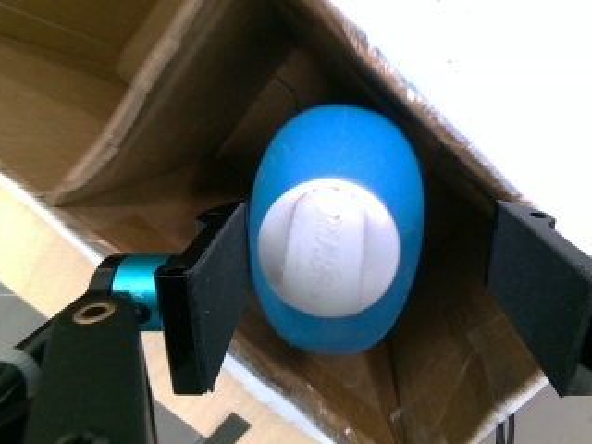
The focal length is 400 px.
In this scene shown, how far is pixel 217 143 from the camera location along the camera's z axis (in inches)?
10.32

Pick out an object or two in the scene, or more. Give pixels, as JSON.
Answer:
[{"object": "white round cap", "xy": [335, 245]}]

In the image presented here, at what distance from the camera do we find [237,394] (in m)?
0.347

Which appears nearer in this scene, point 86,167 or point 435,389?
point 86,167

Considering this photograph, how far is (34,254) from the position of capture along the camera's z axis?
0.346 metres

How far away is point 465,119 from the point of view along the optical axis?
0.255 meters

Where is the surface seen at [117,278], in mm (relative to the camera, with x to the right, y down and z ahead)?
(-35, 11, 82)

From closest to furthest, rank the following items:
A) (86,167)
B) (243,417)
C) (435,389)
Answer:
(86,167) < (435,389) < (243,417)

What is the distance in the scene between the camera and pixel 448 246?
0.259 meters

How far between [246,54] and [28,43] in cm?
11.8

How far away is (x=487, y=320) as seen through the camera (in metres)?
0.168

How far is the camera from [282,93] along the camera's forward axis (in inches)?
10.67

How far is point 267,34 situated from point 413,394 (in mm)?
177

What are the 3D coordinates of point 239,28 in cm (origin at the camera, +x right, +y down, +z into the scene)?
(-2.0, -7.0, 14.8)

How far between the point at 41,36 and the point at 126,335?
0.717 feet

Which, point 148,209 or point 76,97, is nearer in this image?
point 148,209

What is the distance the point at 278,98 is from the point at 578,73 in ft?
0.640

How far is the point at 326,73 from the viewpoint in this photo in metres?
0.261
